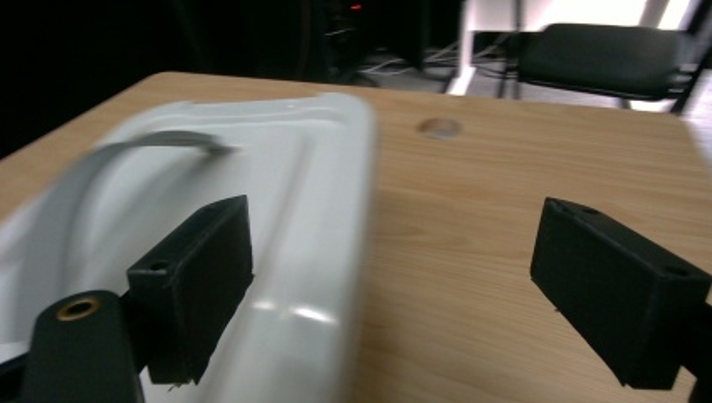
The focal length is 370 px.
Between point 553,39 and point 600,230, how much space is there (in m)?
1.184

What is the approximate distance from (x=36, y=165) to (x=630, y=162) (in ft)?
2.302

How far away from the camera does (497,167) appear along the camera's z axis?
14.31 inches

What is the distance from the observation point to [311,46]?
5.647 feet

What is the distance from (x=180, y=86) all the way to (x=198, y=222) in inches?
25.36

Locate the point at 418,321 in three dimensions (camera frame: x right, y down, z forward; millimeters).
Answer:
(44, 83, 252)

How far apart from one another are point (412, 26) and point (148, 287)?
6.041 ft

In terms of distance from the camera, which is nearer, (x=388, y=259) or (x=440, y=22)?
(x=388, y=259)

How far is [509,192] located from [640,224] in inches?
3.99

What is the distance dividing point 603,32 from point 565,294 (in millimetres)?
1257

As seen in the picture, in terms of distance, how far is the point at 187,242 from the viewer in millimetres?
71

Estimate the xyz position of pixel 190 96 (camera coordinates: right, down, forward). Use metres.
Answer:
(-0.268, -0.170, 0.591)

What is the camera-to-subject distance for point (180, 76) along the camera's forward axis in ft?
2.186

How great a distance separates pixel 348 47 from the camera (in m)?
2.018

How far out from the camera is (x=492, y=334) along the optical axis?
23.9 centimetres

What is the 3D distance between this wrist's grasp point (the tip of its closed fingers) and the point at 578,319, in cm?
5.5

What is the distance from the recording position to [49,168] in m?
0.471

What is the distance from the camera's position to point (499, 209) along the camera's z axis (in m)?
0.321

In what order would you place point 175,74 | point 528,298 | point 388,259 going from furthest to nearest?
1. point 175,74
2. point 388,259
3. point 528,298

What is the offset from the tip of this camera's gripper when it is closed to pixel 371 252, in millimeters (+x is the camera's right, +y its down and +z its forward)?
(5, 36, 190)

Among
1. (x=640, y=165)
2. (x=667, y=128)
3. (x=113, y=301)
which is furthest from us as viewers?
(x=667, y=128)

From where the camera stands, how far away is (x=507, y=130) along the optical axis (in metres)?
0.409

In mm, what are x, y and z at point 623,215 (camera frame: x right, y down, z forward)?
(222, 12, 299)

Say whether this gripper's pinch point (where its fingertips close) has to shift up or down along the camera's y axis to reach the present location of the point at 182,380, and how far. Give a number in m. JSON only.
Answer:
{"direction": "down", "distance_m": 0.027}

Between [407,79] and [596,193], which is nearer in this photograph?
[596,193]

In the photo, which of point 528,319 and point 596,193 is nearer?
point 528,319

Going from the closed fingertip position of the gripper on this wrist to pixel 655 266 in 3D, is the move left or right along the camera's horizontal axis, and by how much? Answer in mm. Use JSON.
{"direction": "right", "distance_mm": 44}
